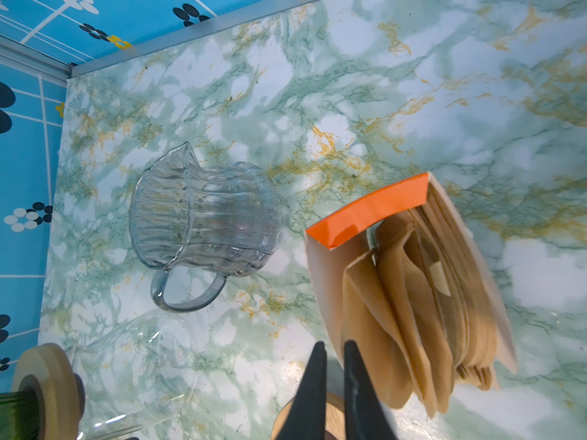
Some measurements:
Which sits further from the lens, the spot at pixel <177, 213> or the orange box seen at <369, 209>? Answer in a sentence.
Between the orange box seen at <369, 209> and the spot at pixel <177, 213>, the object deeper in the scene is the spot at pixel <177, 213>.
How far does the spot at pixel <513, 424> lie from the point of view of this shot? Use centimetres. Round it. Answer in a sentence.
The spot at pixel <513, 424> is at a depth of 14 centimetres.
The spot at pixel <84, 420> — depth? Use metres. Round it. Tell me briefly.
The spot at pixel <84, 420> sits 0.25 metres from the camera.
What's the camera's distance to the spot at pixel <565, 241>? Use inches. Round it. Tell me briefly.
The spot at pixel <565, 241> sits 5 inches from the camera.
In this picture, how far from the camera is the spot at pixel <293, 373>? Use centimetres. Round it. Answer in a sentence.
Measured from the camera, the spot at pixel <293, 373> is 24 centimetres away.
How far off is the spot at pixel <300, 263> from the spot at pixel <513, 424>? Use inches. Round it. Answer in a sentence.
As the crow flies, the spot at pixel <513, 424> to the spot at pixel <300, 263> is 7 inches.
